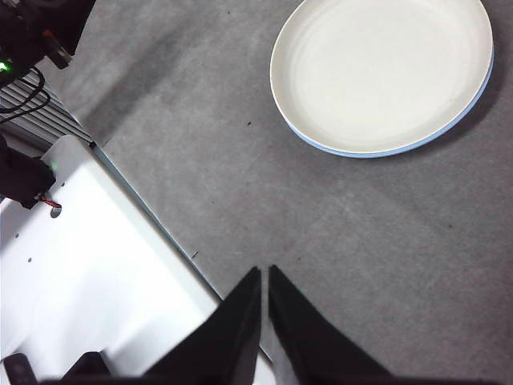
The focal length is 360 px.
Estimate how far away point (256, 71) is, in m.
0.433
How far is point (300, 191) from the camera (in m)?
0.359
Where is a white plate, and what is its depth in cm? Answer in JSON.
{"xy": [374, 76], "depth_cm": 36.2}
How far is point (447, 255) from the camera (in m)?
0.290
